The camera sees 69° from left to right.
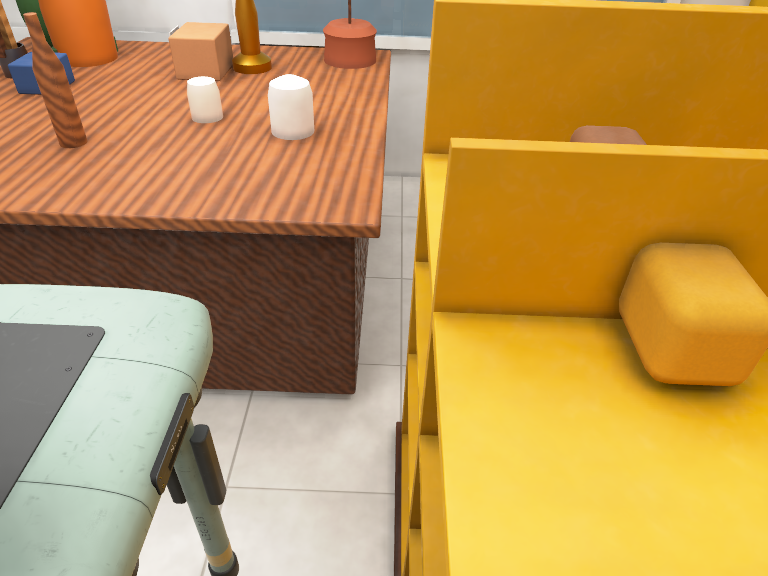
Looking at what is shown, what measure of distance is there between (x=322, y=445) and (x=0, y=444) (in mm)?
1575

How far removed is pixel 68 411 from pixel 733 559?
72.2 cm

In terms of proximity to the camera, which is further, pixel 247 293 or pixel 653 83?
pixel 247 293

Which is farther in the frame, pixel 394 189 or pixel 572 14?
pixel 394 189

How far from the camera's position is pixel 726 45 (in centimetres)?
116.2

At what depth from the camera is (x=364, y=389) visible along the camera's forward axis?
2.278 meters

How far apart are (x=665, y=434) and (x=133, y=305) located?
0.706 meters

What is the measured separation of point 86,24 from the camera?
2.500 m

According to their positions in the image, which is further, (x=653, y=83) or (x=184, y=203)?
(x=184, y=203)

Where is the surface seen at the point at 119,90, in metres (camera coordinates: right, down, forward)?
(-1.125, -0.840, 2.381)

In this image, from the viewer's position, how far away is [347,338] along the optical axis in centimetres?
198.9

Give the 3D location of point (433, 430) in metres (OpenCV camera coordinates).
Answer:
(0.096, 0.275, 1.080)

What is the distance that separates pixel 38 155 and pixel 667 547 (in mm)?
2093

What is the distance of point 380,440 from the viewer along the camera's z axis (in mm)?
2089

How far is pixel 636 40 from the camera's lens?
1.161 m

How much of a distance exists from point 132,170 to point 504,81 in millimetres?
1248

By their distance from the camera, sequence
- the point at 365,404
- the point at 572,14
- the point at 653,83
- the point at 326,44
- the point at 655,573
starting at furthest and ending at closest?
the point at 326,44 > the point at 365,404 > the point at 653,83 > the point at 572,14 > the point at 655,573

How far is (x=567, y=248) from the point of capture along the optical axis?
806 mm

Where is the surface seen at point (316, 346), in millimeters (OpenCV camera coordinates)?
(-243, 211, 2018)

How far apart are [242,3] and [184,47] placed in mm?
319

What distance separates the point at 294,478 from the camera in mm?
1956

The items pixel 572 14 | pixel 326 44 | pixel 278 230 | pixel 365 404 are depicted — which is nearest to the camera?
pixel 572 14

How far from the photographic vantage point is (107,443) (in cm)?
57.1
